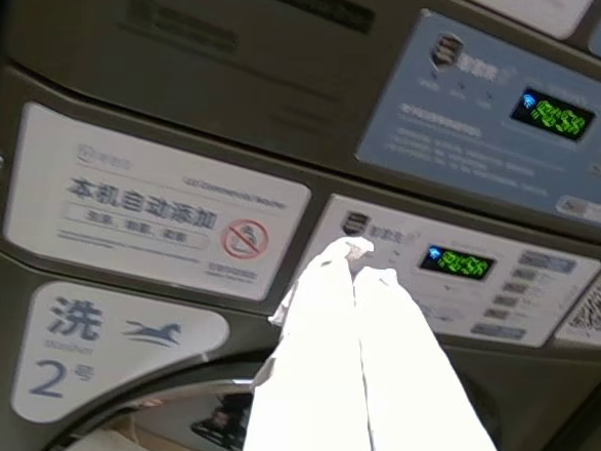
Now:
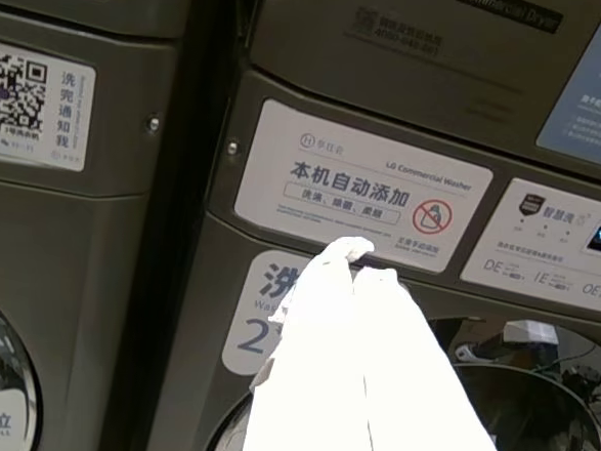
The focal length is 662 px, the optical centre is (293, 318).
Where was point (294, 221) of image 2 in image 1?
[81, 248]
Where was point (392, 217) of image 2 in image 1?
[199, 241]
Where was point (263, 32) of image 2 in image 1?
[16, 18]
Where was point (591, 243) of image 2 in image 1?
[422, 263]
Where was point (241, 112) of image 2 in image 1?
[0, 117]
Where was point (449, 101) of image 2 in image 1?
[253, 109]
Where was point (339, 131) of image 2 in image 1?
[124, 142]
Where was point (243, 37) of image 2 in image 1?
out of view
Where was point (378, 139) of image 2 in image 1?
[172, 152]
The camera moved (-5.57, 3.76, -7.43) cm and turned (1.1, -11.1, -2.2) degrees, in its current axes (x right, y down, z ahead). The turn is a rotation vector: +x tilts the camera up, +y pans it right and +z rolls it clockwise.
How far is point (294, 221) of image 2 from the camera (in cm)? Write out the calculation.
In image 1: (81, 248)
Lens distortion: small
Corrected for the turn = (81, 248) rotated by (-1.1, 11.1, 2.2) degrees = (218, 258)
Disparity in x = 218 − 294 = -76 px
Pixels from centre = 218 − 293 = -75 px
Depth = (focal length × move right − pixels from centre × move ahead) ÷ disparity = (662 × (-5.57) − (-75) × (-7.43)) ÷ (-76) = (-3687.34 − 557.25) ÷ (-76) = -4244.59 ÷ (-76) = 55.8 cm
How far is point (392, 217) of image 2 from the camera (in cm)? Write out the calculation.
In image 1: (199, 241)
Lens distortion: small
Corrected for the turn = (199, 241) rotated by (-1.1, 11.1, 2.2) degrees = (331, 253)
Disparity in x = 331 − 392 = -61 px
Pixels from centre = 331 − 293 = 38 px
Depth = (focal length × move right − pixels from centre × move ahead) ÷ disparity = (662 × (-5.57) − 38 × (-7.43)) ÷ (-61) = (-3687.34 − (-282.34)) ÷ (-61) = -3405 ÷ (-61) = 55.8 cm
